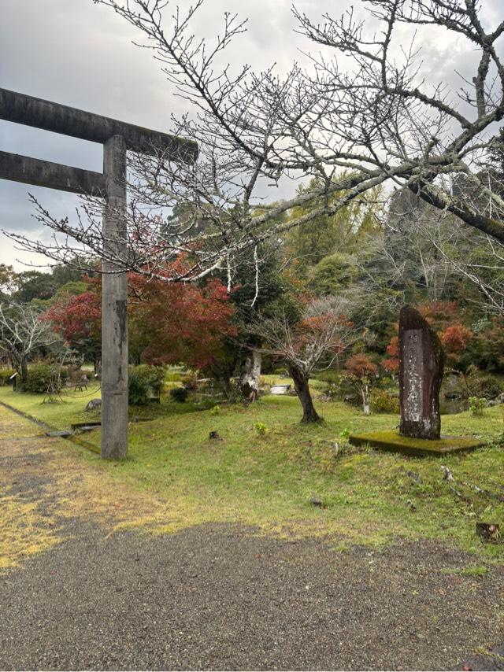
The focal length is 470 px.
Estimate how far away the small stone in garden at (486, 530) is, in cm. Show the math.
Edge pixels: (475, 531), (500, 531)
Physical size ≈ 21.4 cm
Apparent size = 500 - 475 = 25 px
Distance from the camera = focal length · physical size / apparent size = 470 · 21.4 / 25 = 402.3 cm
